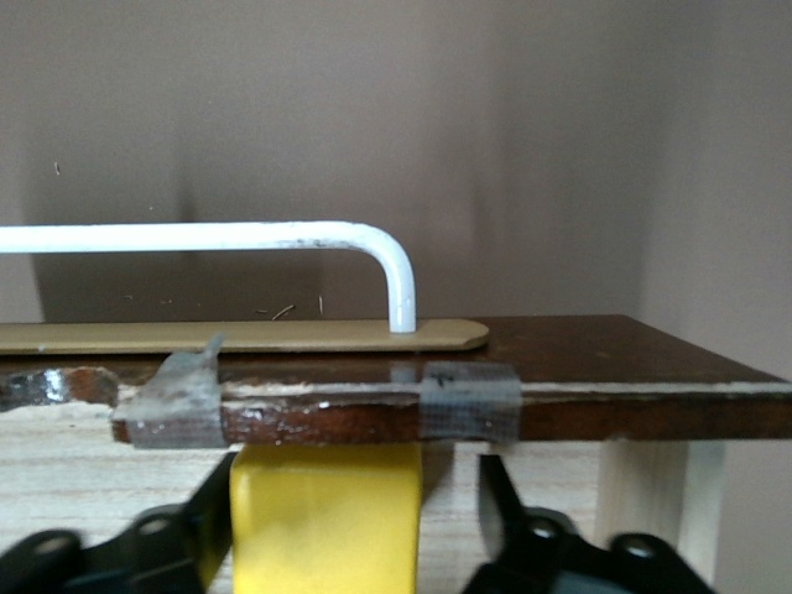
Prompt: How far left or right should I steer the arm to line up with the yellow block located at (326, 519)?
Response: Left 0.9cm

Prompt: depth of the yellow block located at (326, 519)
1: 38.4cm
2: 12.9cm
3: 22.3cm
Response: 2: 12.9cm

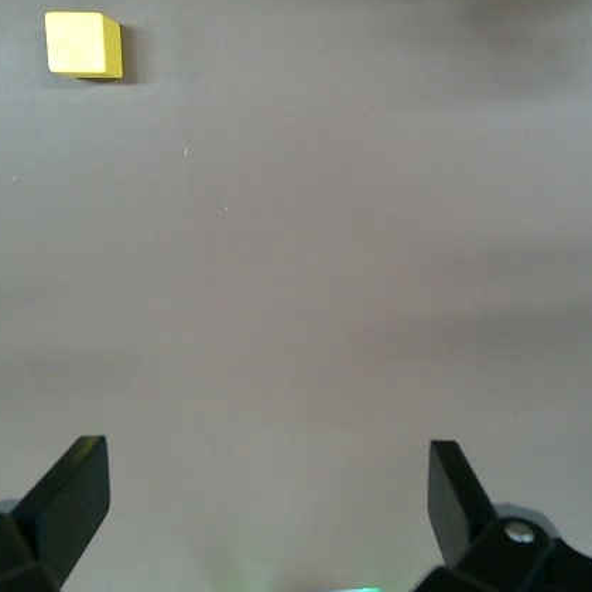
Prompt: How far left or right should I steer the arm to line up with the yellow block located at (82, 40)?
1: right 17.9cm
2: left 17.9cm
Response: 2: left 17.9cm

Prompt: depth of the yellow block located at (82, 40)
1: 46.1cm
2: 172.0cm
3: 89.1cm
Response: 1: 46.1cm

